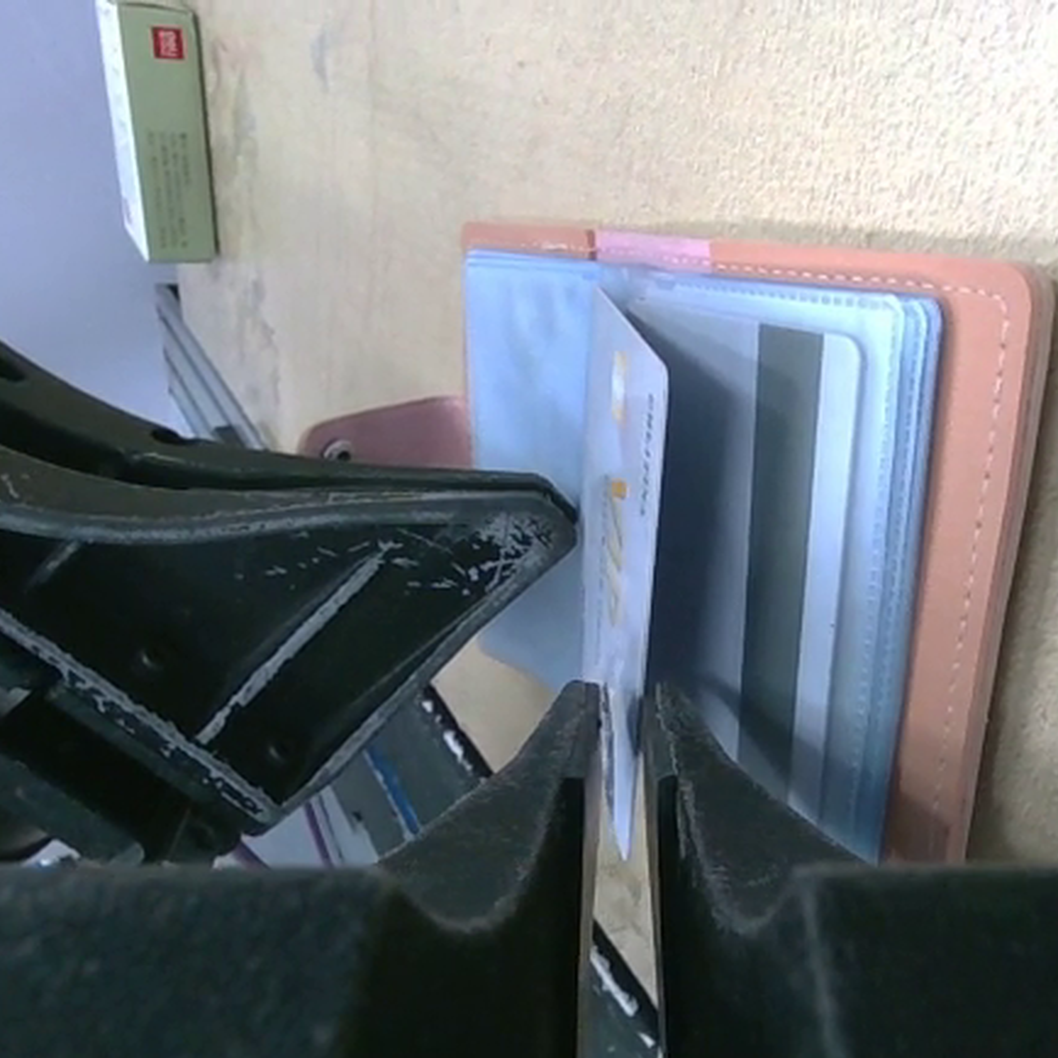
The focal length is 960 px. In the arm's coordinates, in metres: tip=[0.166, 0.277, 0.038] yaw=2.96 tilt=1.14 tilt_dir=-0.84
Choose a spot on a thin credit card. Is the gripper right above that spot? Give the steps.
Thin credit card: at (625, 391)
Where the gripper would land: (642, 694)
Error right in the picture ~ -0.014 m
Error up in the picture ~ 0.046 m
Picture right, in the arm's axes = (cos(yaw), sin(yaw)) = (cos(2.96), sin(2.96)) = (-0.984, 0.181)
Picture up, in the arm's axes = (-sin(yaw), cos(yaw)) = (-0.181, -0.984)
Move = error right * picture right + error up * picture up = -0.014 * (-0.984, 0.181) + 0.046 * (-0.181, -0.984) = (0.005, -0.048) m
Goal = tip + move = (0.166, 0.277) + (0.005, -0.048) = (0.171, 0.229) m
Distance to move = sqrt(0.005**2 + (-0.048)**2) = 0.048 m
Lined up (within 0.02 m)? 0.048 >= 0.02, so no
